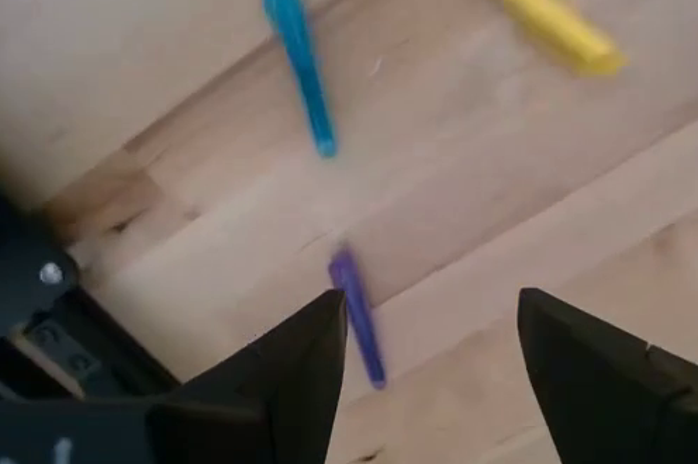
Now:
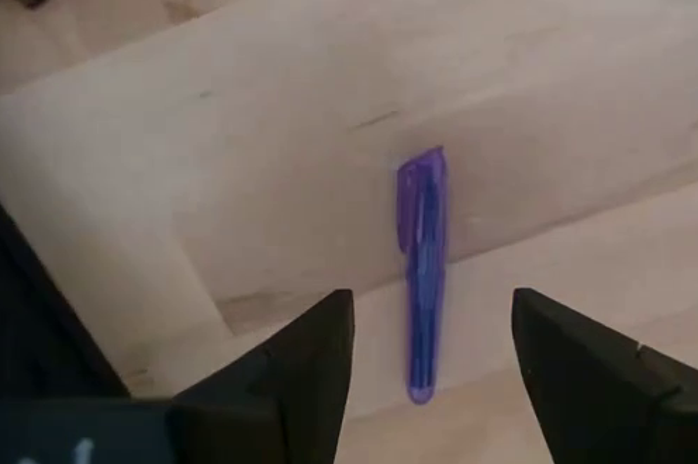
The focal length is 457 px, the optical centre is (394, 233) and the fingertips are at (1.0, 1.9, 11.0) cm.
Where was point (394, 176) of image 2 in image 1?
[329, 268]
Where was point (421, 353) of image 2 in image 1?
[372, 359]
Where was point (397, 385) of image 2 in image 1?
[365, 381]
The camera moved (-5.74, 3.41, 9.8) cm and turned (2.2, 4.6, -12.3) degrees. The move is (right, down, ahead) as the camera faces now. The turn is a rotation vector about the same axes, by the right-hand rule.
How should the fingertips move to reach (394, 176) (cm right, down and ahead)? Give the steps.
Match in image 1: (329, 268)
Lens distortion: small
Without the rotation = (329, 268) rotated by (-2.2, -4.6, 12.3) degrees = (283, 267)
Shift in x = 283 - 394 = -111 px
Pixels from centre = 283 - 394 = -111 px
Depth = (focal length × move right - pixels from centre × move ahead) / shift = (457 × (-5.74) - (-111) × 9.8) / (-111) = (-2623.18 - (-1087.8)) / (-111) = -1535.38 / (-111) = 13.8 cm
Right of the camera = (x - centre x) × depth / focal length = (394 - 394) × 13.8 / 457 = 0.0 cm
Down from the camera = (y - centre y) × depth / focal length = (176 - 233) × 13.8 / 457 = -1.7 cm
Offset = (right, down, depth) - fingertips = (0.0, -1.7, 13.8) - (1.0, 1.9, 11.0) = (-1.0, -3.6, 2.8) cm
Would the fingertips close on that exact spot? no
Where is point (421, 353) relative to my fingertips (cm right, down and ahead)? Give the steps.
Match in image 1: (372, 359)
Lens distortion: small
Without the rotation = (372, 359) rotated by (-2.2, -4.6, 12.3) degrees = (306, 368)
Shift in x = 306 - 421 = -115 px
Pixels from centre = 306 - 394 = -88 px
Depth = (focal length × move right - pixels from centre × move ahead) / shift = (457 × (-5.74) - (-88) × 9.8) / (-115) = (-2623.18 - (-862.4)) / (-115) = -1760.78 / (-115) = 15.3 cm
Right of the camera = (x - centre x) × depth / focal length = (421 - 394) × 15.3 / 457 = 0.9 cm
Down from the camera = (y - centre y) × depth / focal length = (353 - 233) × 15.3 / 457 = 4.0 cm
Offset = (right, down, depth) - fingertips = (0.9, 4.0, 15.3) - (1.0, 1.9, 11.0) = (-0.1, 2.1, 4.3) cm
Would the fingertips close on that exact spot? no
